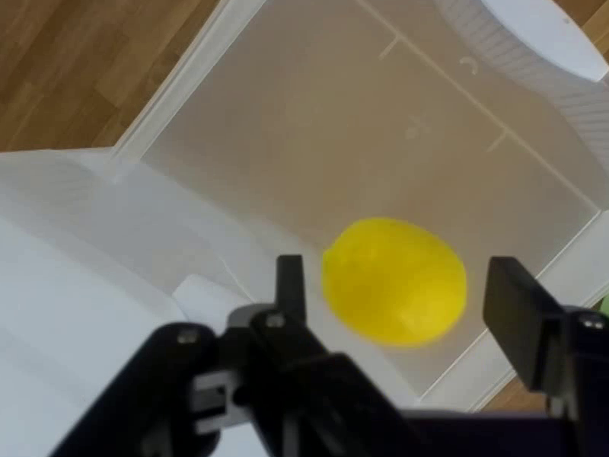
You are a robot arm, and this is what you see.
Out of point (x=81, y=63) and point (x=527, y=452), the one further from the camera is point (x=81, y=63).
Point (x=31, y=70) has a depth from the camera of 18.4 in.
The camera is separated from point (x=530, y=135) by 12.8 in.
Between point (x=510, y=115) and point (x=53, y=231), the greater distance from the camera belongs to point (x=510, y=115).
